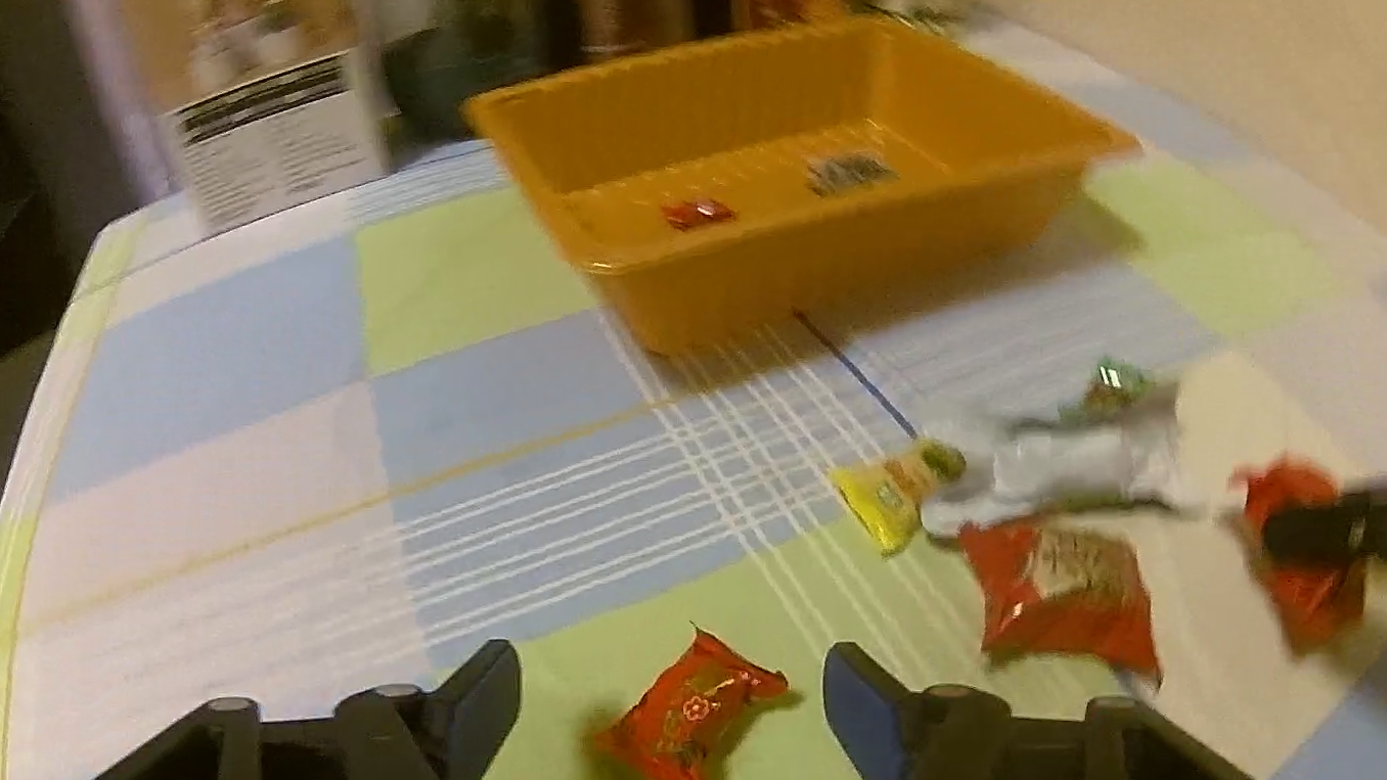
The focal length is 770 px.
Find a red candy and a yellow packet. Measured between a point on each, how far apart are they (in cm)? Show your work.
Red candy: at (672, 729), depth ≈ 17.2 cm
Yellow packet: at (883, 494), depth ≈ 22.6 cm
Offset across the image ≈ 8.3 cm
Depth offset = 22.6 - 17.2 = 5.4 cm
Distance = sqrt(offset across the image^2 + depth offset^2) = sqrt(8.3^2 + 5.4^2) = 9.9 cm
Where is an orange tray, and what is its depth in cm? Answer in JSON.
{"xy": [910, 226], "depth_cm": 27.7}
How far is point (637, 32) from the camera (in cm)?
47.1
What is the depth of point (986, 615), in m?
0.190
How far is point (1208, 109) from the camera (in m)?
0.462
